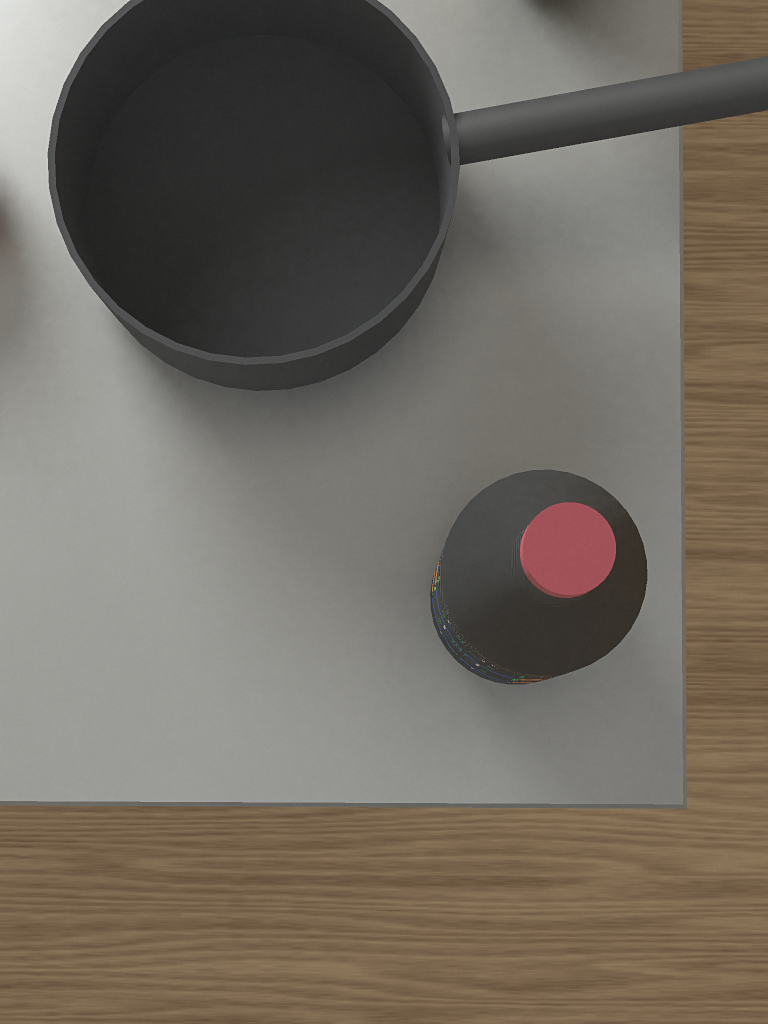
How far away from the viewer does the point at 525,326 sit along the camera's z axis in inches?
43.16

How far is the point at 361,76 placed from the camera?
1102 mm

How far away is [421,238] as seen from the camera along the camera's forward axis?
1.10 meters

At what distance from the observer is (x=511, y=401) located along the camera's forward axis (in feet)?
3.59

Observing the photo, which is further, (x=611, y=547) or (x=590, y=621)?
(x=590, y=621)

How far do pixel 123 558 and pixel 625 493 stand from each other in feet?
0.74

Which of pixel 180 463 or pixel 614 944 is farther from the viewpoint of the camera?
pixel 614 944

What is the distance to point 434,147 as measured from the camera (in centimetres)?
108.2

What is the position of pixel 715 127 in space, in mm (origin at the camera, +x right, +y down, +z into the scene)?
(234, -271, 1723)

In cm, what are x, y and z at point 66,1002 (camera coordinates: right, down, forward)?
(-21.7, 33.5, 166.7)

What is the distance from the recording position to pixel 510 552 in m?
0.85

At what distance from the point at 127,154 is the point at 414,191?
0.13 meters

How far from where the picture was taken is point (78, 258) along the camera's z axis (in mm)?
1002

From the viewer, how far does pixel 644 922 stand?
167.3 centimetres

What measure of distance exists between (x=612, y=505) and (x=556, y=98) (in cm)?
20.2

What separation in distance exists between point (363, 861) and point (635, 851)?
18.7 cm

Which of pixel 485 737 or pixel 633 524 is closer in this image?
pixel 633 524
